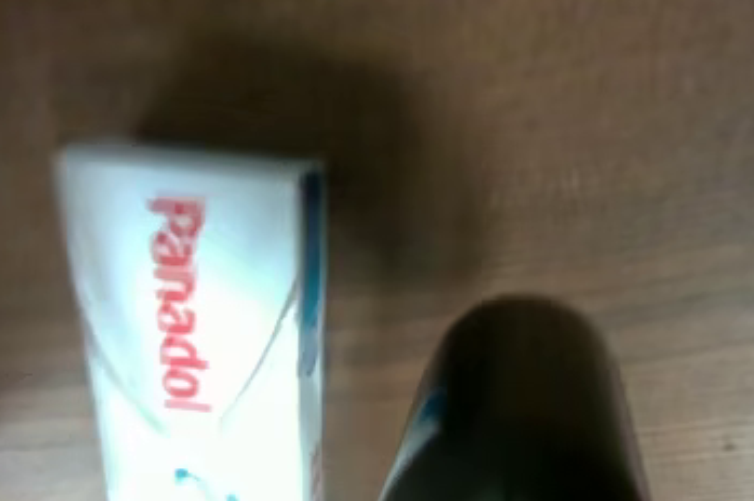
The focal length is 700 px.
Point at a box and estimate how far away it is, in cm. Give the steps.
Pixel: (191, 223)
Edges: (93, 387), (320, 387)
Apparent size = 320 - 93 = 227 px
Physical size ~ 5.1 cm
Distance from the camera = focal length * physical size / apparent size = 700 * 5.1 / 227 = 15.7 cm
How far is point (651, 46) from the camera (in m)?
0.145
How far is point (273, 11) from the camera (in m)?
0.151
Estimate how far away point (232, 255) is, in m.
0.146
